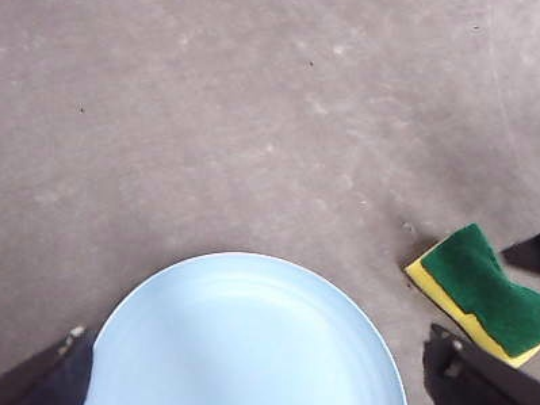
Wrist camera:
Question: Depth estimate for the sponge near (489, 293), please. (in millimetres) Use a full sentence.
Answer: From the lens, the sponge near (489, 293) is about 458 mm away.

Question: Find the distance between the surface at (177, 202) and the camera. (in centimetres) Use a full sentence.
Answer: Relative to the camera, the surface at (177, 202) sits at a depth of 47.8 cm.

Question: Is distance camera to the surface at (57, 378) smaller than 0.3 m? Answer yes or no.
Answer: yes

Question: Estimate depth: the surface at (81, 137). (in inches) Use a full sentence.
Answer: The distance from the camera to the surface at (81, 137) is 19.4 in.

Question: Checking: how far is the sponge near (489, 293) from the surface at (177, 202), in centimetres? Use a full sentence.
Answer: The actual distance between the sponge near (489, 293) and the surface at (177, 202) is close to 24.5 cm.

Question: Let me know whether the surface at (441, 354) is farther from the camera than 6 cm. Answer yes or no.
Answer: yes

